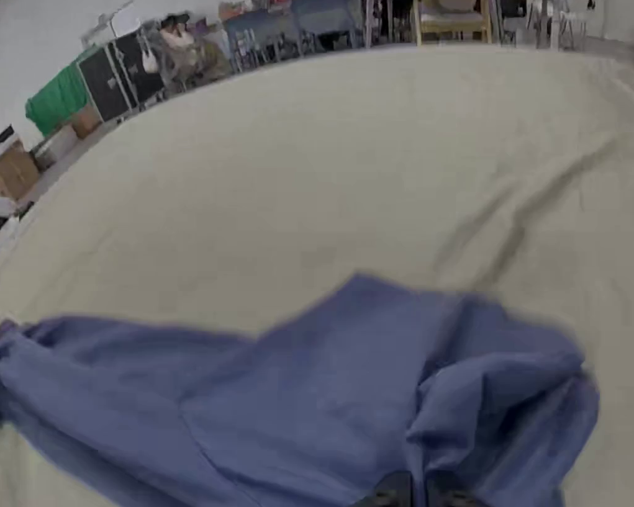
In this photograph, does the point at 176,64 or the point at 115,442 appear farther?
the point at 176,64

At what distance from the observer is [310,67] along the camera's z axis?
3.253 ft

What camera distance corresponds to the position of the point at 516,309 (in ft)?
0.69

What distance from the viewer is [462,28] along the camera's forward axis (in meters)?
2.23

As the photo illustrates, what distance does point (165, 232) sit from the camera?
44.7cm

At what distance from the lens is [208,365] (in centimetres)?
20.2

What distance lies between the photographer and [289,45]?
3.53m

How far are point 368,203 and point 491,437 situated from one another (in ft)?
0.88

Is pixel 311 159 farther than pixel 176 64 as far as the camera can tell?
No

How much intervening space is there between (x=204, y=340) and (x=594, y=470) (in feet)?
0.84

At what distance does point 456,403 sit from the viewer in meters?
0.12

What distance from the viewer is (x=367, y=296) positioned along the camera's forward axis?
0.765 ft

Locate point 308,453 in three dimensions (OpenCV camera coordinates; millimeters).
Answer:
(-8, 88, 142)

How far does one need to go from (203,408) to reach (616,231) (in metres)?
0.35

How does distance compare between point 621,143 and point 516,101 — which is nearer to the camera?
point 621,143

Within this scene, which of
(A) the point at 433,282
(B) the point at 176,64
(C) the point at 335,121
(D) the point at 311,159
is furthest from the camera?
(B) the point at 176,64

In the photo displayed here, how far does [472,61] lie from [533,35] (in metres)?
2.97

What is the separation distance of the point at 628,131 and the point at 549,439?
0.51 m

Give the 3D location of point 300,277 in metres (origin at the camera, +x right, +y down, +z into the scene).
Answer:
(-0.014, 0.019, 0.299)

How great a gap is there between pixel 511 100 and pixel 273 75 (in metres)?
0.77

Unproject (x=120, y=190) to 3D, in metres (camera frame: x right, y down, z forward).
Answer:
(-0.400, -0.140, 0.663)

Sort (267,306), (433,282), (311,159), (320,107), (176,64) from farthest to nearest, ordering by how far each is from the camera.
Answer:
1. (176,64)
2. (320,107)
3. (311,159)
4. (267,306)
5. (433,282)

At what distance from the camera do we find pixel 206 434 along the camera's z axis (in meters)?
0.17
